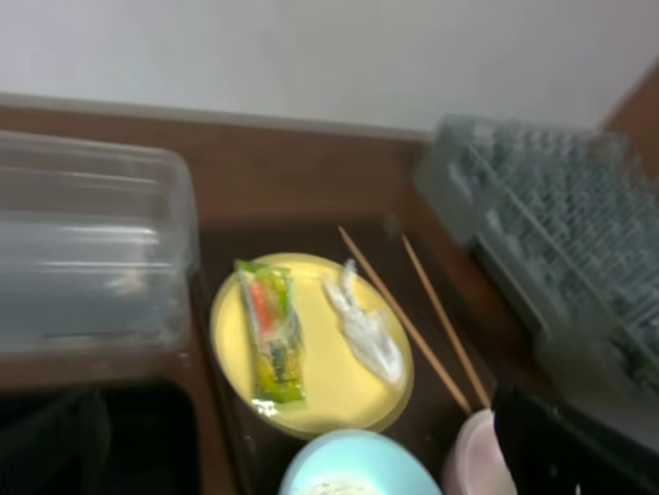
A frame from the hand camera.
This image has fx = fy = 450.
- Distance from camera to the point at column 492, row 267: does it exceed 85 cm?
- No.
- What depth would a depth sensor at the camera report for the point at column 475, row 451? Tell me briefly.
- Looks like 36.6 cm.
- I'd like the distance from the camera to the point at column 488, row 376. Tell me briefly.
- Estimated at 46.5 cm.
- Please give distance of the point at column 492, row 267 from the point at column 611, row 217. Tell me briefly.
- Close to 32.5 cm.
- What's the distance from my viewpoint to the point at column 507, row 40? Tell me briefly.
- 73.4 cm.
